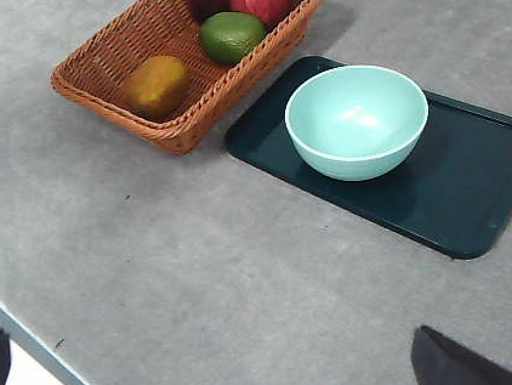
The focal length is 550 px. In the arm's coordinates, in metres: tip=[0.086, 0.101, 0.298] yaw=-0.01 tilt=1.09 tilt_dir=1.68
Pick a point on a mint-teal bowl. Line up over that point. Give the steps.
Mint-teal bowl: pixel (356, 122)
Going straight down, the gripper lands: below the picture
Gap right in the picture ~ 0.085 m
Gap up in the picture ~ 0.357 m
Picture right, in the arm's axes = (cos(yaw), sin(yaw)) = (cos(-0.01), sin(-0.01)) = (1.000, -0.010)
Picture up, in the arm's axes = (-sin(yaw), cos(yaw)) = (0.010, 1.000)
Move = gap right * picture right + gap up * picture up = 0.085 * (1.000, -0.010) + 0.357 * (0.010, 1.000) = (0.089, 0.356) m
Target = tip + move = (0.086, 0.101) + (0.089, 0.356) = (0.175, 0.457) m
Length of the move = sqrt(0.089**2 + 0.356**2) = 0.367 m
Already lined up (within 0.02 m)? 0.367 >= 0.02, so no
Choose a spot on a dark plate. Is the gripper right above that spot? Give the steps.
Dark plate: pixel (481, 183)
Going straight down, the gripper lands: below the picture
Gap right in the picture ~ 0.175 m
Gap up in the picture ~ 0.270 m
Picture right, in the arm's axes = (cos(yaw), sin(yaw)) = (cos(-0.01), sin(-0.01)) = (1.000, -0.010)
Picture up, in the arm's axes = (-sin(yaw), cos(yaw)) = (0.010, 1.000)
Move = gap right * picture right + gap up * picture up = 0.175 * (1.000, -0.010) + 0.270 * (0.010, 1.000) = (0.178, 0.268) m
Target = tip + move = (0.086, 0.101) + (0.178, 0.268) = (0.264, 0.369) m
Length of the move = sqrt(0.178**2 + 0.268**2) = 0.322 m
Lined up (within 0.02 m)? 0.322 >= 0.02, so no
